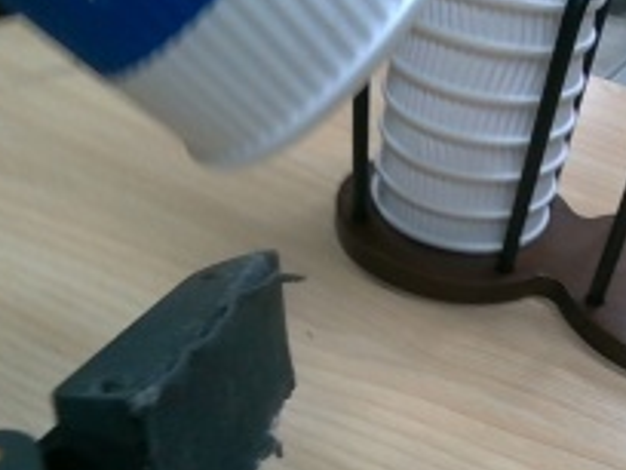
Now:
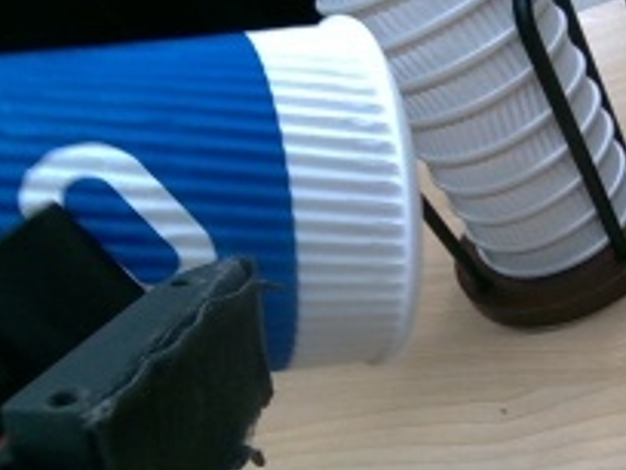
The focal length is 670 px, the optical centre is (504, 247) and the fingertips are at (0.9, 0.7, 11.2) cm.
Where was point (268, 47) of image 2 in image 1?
out of view
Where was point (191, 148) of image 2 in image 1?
out of view
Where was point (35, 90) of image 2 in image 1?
out of view
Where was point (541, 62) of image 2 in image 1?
[562, 51]
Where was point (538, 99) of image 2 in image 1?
[534, 82]
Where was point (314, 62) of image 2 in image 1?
out of view
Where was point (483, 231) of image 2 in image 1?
[395, 164]
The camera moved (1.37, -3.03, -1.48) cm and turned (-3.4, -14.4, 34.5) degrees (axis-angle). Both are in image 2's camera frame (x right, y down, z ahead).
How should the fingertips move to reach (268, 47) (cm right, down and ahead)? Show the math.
In image 1: out of view, so can't triangulate
Depth ≈ 12.6 cm
Right of the camera = (x − centre x) × depth ÷ focal length = (268 − 504) × 12.6 ÷ 670 = -4.4 cm
Down from the camera = (y − centre y) × depth ÷ focal length = (47 − 247) × 12.6 ÷ 670 = -3.8 cm
From the fingertips = (right, down, depth) − fingertips = (-4.4, -3.8, 12.6) − (0.9, 0.7, 11.2) = (-5.3, -4.5, 1.4) cm
Would the fingertips close on that exact spot? no
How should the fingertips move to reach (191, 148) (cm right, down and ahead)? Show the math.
In image 1: out of view, so can't triangulate
Depth ≈ 11.3 cm
Right of the camera = (x − centre x) × depth ÷ focal length = (191 − 504) × 11.3 ÷ 670 = -5.3 cm
Down from the camera = (y − centre y) × depth ÷ focal length = (148 − 247) × 11.3 ÷ 670 = -1.7 cm
From the fingertips = (right, down, depth) − fingertips = (-5.3, -1.7, 11.3) − (0.9, 0.7, 11.2) = (-6.2, -2.4, 0.1) cm
Would the fingertips close on that exact spot? no
